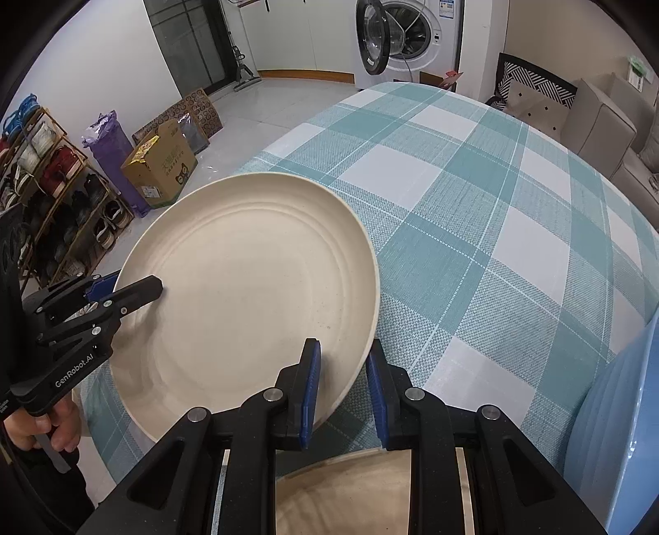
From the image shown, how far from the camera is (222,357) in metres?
0.144

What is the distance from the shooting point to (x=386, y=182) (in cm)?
21.0

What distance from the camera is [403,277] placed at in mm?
168

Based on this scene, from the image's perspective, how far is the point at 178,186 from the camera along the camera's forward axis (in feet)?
3.036

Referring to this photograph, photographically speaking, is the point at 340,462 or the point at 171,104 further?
the point at 171,104

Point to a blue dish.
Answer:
[610, 432]

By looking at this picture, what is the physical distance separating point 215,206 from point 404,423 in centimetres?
19.7

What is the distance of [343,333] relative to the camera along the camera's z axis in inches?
5.42

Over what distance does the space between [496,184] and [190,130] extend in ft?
4.733

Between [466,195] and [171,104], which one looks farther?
[171,104]

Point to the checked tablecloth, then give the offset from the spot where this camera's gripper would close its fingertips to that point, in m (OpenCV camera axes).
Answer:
[474, 231], offset (0.105, -0.080, 0.051)

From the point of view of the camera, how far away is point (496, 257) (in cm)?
16.8

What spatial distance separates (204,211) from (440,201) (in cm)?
19.8

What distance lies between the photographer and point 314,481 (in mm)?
95

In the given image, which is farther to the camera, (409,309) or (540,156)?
(540,156)

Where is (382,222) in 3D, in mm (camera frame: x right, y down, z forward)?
(32, -49, 190)

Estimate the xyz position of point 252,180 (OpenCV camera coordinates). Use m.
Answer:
(-0.068, -0.080, 0.174)

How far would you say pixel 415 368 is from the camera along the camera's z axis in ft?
0.463

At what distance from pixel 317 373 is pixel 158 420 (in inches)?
4.44
